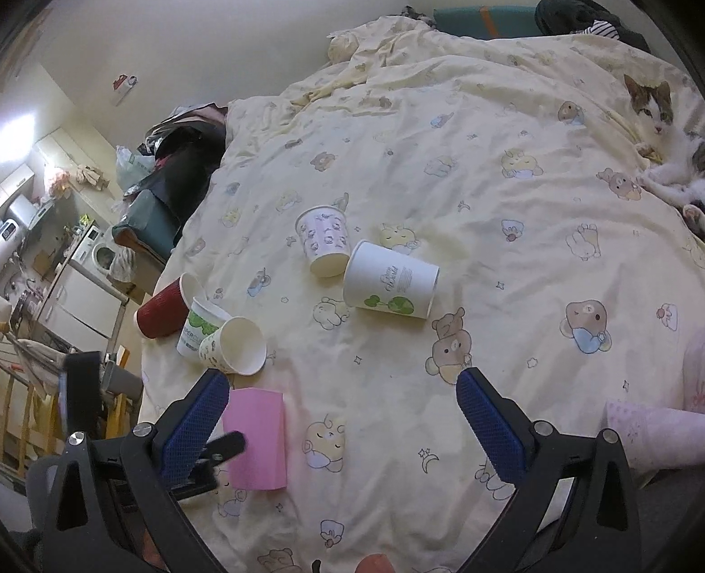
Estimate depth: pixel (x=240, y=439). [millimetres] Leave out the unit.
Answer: 182
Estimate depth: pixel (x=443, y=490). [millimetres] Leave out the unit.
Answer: 161
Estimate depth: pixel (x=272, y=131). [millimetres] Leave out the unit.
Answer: 863
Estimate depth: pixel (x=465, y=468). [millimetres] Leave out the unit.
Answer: 164
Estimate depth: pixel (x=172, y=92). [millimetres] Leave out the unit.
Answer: 1063
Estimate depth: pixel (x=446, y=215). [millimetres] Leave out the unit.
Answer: 316
